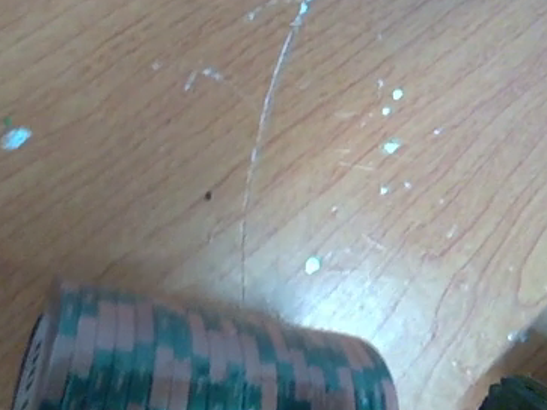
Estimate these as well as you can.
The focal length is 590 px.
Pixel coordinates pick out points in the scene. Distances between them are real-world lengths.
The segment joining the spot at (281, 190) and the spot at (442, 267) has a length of 5.6 cm.
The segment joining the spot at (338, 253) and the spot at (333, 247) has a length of 0.2 cm.
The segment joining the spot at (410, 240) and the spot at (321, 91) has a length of 4.9 cm.
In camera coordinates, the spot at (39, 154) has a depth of 12.6 cm.
